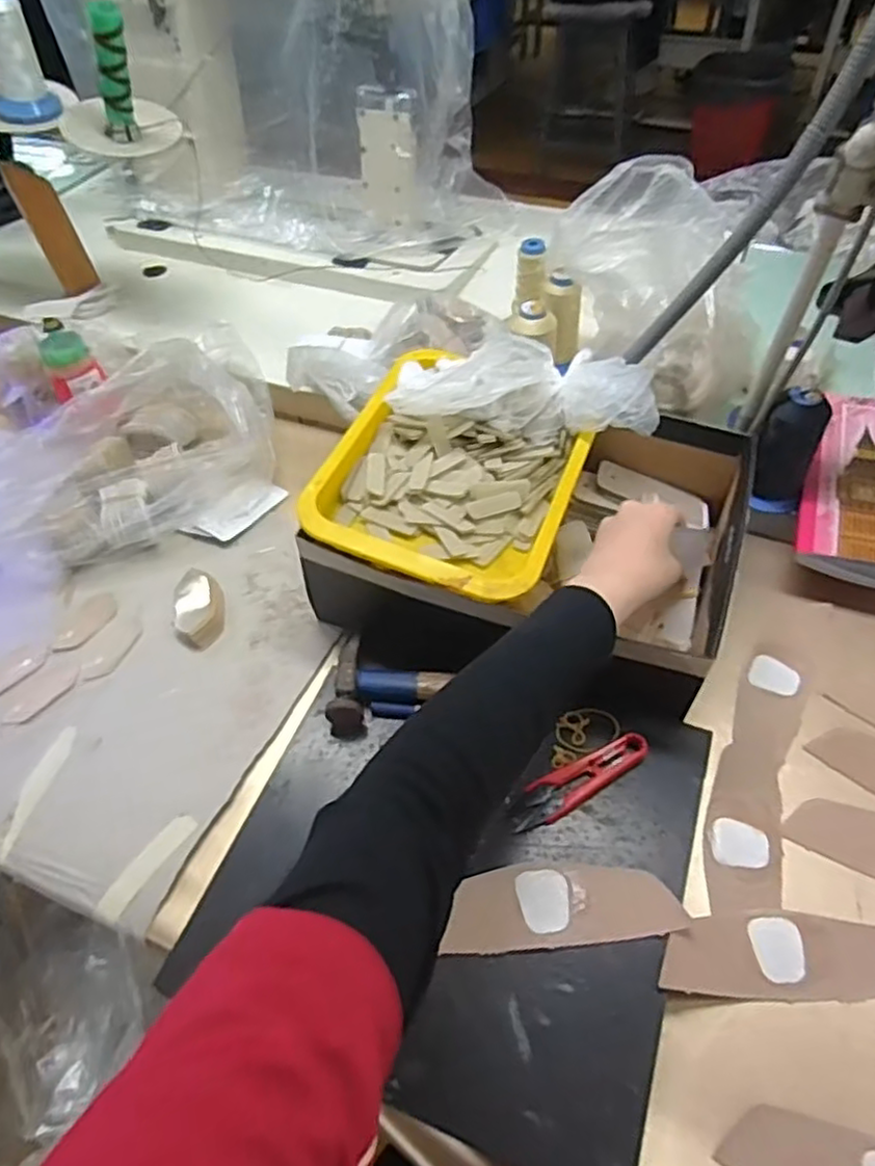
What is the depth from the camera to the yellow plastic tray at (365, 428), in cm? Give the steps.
Edges: (321, 465), (549, 561)
Real size across the line of sight: about 20.8 cm
Size in the image = sqrt((549 - 321)^2 + (561 - 465)^2) = 247 px
Focal length: about 710 px
Depth = focal length * real size / size in the image = 710 * 20.8 / 247 = 59.8 cm
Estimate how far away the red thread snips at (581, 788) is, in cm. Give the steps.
Edges: (514, 822), (648, 743)
Real size across the line of sight: about 11.2 cm
Size in the image = sqrt((648 - 514)^2 + (822 - 743)^2) = 156 px
Depth = focal length * real size / size in the image = 710 * 11.2 / 156 = 51.0 cm
